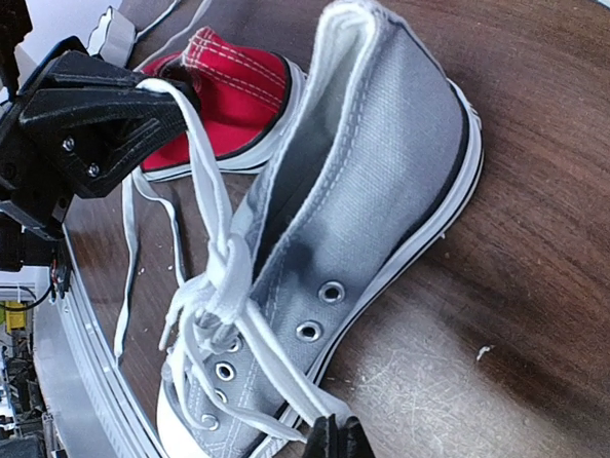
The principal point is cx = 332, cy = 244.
Give the coordinates of the grey shoe relative to where the fingertips meet when the gripper is closed, in centimetres, camera axes x right, y up, z backward. 1.0, 7.5, -0.3
Describe the red sneaker's position with the gripper's fingertips as the reference point: three values x, y, z in centimetres, camera axes x right, y up, z backward. -3.7, 12.0, -4.1
